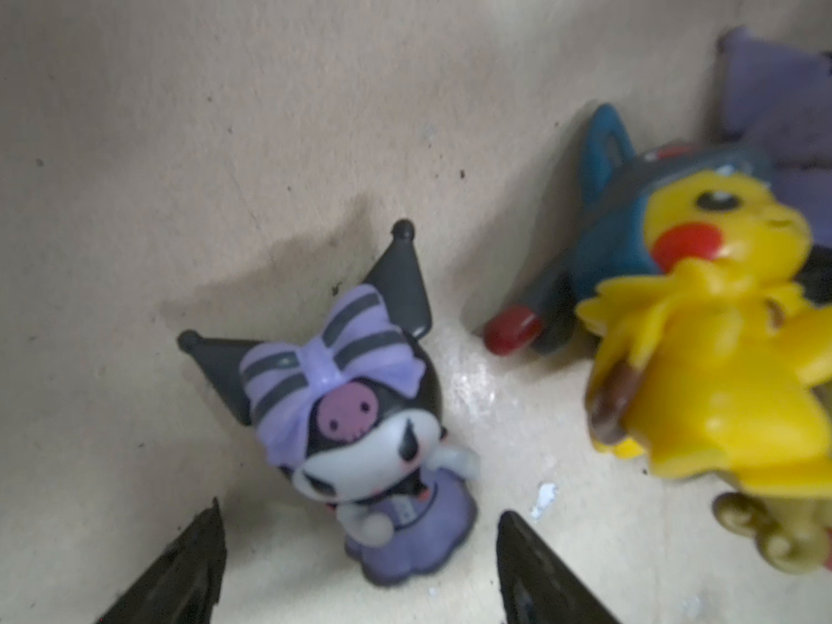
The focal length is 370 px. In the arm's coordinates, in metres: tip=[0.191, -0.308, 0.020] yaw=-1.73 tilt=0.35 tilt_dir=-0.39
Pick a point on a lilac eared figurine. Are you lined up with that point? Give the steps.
Lilac eared figurine: pixel (339, 400)
Going straight down, the gripper lands at: (358, 536)
Error right in the image ≈ -0.005 m
Error up in the image ≈ 0.042 m
Image right, in the arm's axes = (cos(yaw), sin(yaw)) = (cos(-1.73), sin(-1.73)) = (-0.159, -0.987)
Image up, in the arm's axes = (-sin(yaw), cos(yaw)) = (0.987, -0.159)
Move = error right × image right + error up × image up = -0.005 × (-0.159, -0.987) + 0.042 × (0.987, -0.159) = (0.042, -0.002) m
New position = tip + move = (0.191, -0.308) + (0.042, -0.002) = (0.233, -0.310) m
Length of the move = √(0.042² + (-0.002)²) = 0.042 m
Lined up (within 0.02 m)? 0.042 ≥ 0.02, so no
